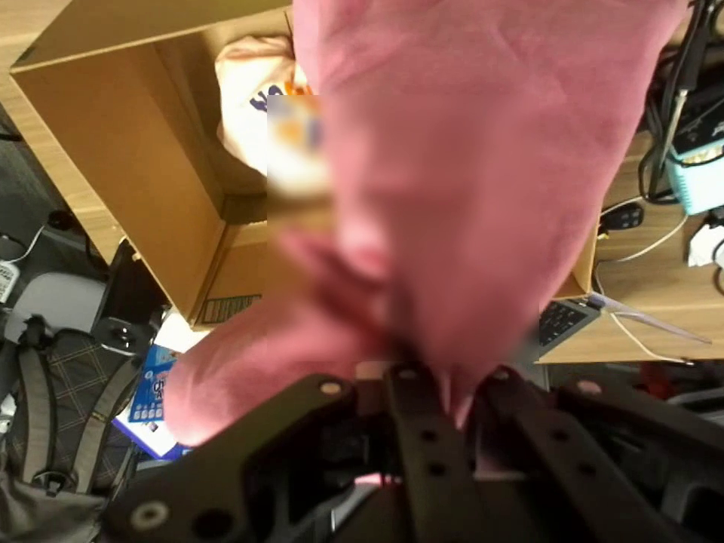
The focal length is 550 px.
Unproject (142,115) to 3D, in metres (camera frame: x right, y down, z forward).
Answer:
(-0.252, -0.180, 0.618)

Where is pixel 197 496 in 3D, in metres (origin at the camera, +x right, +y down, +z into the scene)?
(-0.026, 0.036, 0.086)

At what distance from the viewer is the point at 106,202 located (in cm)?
53.3

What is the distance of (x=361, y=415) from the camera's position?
4.76 inches

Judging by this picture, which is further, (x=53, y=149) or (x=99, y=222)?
(x=99, y=222)

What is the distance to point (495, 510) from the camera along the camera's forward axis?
0.293 feet

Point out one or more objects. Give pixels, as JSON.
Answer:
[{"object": "cloth", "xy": [513, 67]}]

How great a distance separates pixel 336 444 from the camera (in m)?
0.119

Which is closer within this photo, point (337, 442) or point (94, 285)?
point (337, 442)

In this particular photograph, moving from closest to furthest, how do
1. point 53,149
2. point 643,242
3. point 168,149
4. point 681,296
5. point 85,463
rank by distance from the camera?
point 168,149 < point 53,149 < point 643,242 < point 681,296 < point 85,463

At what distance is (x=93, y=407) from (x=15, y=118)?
997mm

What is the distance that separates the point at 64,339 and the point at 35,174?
2.197 ft

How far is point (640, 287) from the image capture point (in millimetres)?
980

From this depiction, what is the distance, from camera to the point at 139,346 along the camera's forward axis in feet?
2.932

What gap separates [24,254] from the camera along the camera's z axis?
6.517 ft

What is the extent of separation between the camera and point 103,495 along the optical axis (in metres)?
1.538

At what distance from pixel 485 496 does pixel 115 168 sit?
1.820 ft

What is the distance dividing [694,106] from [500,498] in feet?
2.330
